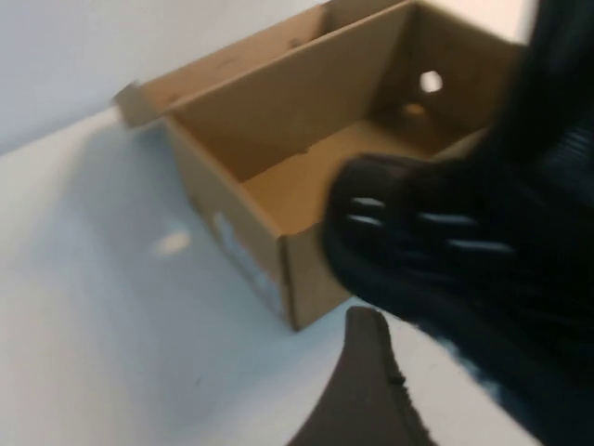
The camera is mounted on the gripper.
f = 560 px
Is the box at 306,103 more than 50 cm from where the picture was taken? Reply YES or NO.
Answer:
YES.
Which one is closer to the lens, point 70,314 or point 163,41, in this image? Reply in plain English.
Answer:
The nearer one is point 70,314.
I need to know: is point 130,48 nearer the camera than point 43,340 is? Reply YES or NO.
Answer:
NO.
Please report the distance between the lens and point 348,74. Give it in centimeters. Reply in plain English.
Answer:
64.7 cm, roughly.
